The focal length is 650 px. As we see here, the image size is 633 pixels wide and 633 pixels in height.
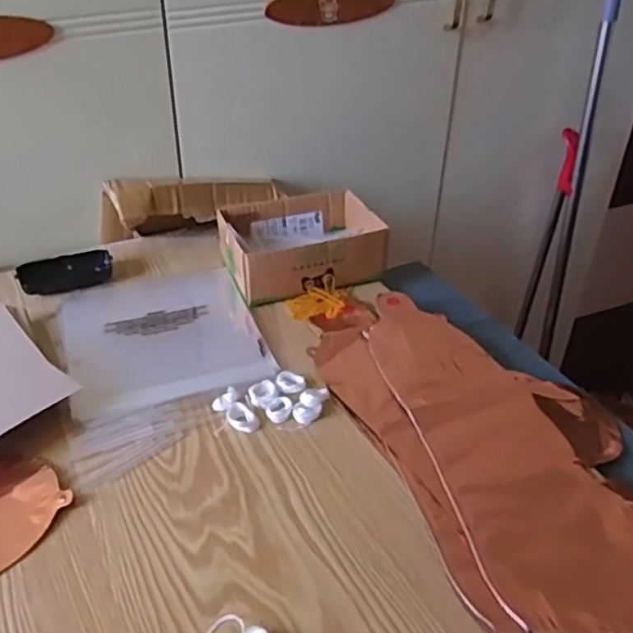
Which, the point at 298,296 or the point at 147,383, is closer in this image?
the point at 147,383

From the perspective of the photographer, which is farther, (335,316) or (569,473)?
(335,316)

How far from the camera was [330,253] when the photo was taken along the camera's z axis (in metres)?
0.765

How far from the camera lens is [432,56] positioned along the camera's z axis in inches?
39.35

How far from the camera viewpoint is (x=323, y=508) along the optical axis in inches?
21.36

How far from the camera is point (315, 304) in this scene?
764 millimetres

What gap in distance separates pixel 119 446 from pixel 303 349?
211 mm

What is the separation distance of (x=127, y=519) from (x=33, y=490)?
0.283 ft

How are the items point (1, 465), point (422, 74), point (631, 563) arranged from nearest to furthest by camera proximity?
point (631, 563) → point (1, 465) → point (422, 74)

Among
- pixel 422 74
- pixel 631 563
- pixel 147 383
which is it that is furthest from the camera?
pixel 422 74

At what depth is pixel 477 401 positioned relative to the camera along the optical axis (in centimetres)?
64.0

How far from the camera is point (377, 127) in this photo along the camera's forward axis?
1.099 meters

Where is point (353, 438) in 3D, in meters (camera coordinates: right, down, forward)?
(0.034, 0.111, 0.604)

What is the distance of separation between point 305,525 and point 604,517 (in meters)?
0.248

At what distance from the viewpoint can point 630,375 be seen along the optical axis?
6.386 ft

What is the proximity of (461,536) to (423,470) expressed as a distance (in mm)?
66

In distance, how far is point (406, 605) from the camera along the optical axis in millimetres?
480

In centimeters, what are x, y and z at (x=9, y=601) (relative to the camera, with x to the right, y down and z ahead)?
(-22.1, 20.5, 47.1)

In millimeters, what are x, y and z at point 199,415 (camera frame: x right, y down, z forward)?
(-112, 94, 618)

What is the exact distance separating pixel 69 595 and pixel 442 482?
30.5 centimetres

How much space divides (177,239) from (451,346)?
1.297ft

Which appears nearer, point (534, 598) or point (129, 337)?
point (534, 598)

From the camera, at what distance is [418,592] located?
0.488 metres
